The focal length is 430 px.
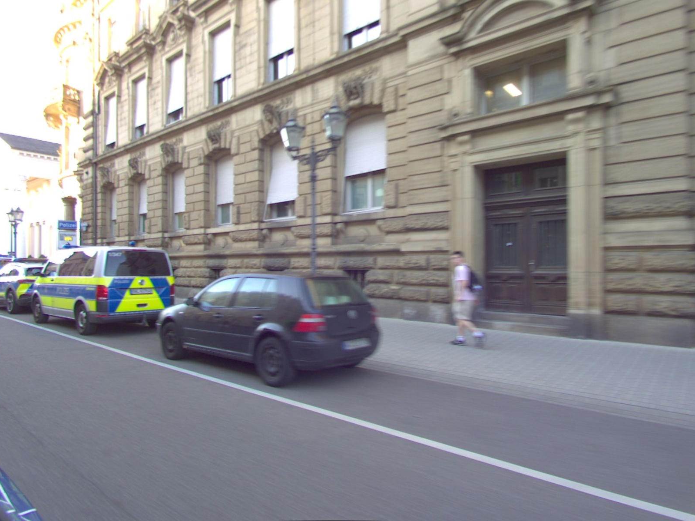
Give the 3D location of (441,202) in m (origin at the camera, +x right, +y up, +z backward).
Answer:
(2.26, 1.35, -10.54)

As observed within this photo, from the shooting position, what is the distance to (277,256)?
48.0 ft

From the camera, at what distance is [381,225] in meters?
12.2

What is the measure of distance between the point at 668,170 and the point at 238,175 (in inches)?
510

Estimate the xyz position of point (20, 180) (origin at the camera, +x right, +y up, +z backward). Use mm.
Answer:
(-50855, 12068, -65787)

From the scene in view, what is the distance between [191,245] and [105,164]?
10.3 meters

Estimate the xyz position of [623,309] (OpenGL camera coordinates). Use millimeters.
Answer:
(5093, -878, -8174)

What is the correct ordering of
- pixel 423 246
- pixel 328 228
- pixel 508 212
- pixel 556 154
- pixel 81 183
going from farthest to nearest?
pixel 81 183
pixel 328 228
pixel 423 246
pixel 508 212
pixel 556 154

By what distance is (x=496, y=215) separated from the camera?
404 inches

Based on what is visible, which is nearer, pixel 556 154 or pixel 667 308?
pixel 667 308

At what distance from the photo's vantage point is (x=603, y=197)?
840 cm

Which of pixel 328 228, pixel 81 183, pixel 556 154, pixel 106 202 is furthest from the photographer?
pixel 81 183

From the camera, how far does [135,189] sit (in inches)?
880

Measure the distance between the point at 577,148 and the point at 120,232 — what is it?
2180cm

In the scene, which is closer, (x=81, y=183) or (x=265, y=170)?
(x=265, y=170)

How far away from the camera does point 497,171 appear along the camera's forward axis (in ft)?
33.8

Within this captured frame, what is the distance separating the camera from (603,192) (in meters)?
8.41

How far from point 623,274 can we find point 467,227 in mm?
3138

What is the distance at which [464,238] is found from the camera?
10040 mm

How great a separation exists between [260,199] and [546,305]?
33.0 ft

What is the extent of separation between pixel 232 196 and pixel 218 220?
1389 mm

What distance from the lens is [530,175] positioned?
32.2ft
